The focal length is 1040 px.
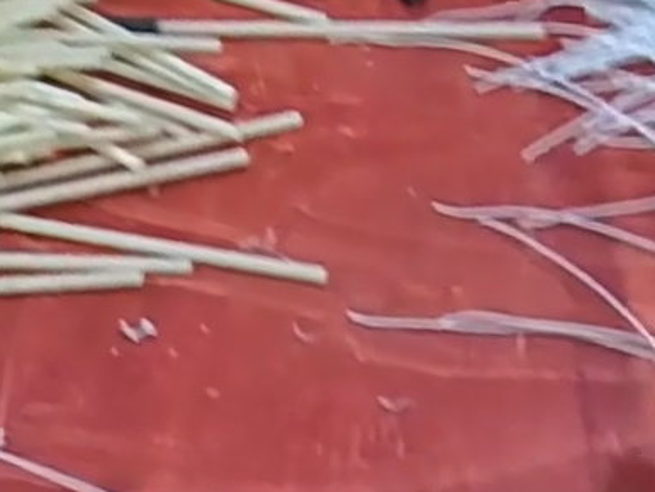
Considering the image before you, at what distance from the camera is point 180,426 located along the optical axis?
37.6 cm

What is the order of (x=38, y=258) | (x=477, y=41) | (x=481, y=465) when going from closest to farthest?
(x=481, y=465) < (x=38, y=258) < (x=477, y=41)

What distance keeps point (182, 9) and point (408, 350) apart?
0.206 m

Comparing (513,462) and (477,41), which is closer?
(513,462)

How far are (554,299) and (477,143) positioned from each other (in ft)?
0.265

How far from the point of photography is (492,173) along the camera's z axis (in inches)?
17.14

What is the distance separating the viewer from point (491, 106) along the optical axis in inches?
18.00

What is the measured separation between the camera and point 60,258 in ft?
1.372

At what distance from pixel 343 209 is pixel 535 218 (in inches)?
3.03

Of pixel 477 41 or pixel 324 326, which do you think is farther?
pixel 477 41

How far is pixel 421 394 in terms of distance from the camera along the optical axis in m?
0.379

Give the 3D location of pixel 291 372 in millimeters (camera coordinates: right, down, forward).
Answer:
(-13, 46, 386)

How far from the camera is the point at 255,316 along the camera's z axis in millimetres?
400

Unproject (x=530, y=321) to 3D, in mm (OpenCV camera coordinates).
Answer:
(76, 28, 395)

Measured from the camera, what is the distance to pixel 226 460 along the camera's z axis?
0.368 meters

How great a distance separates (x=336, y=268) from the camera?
411 millimetres

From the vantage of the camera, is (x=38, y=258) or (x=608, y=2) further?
(x=608, y=2)

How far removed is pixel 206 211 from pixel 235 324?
57 millimetres

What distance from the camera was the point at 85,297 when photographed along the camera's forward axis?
40.7 centimetres

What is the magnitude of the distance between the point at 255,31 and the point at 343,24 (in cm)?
4.2

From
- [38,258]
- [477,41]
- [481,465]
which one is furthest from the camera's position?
[477,41]

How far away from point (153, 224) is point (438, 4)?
17.6 centimetres

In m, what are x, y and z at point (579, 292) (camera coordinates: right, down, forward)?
(0.096, 0.018, 0.401)
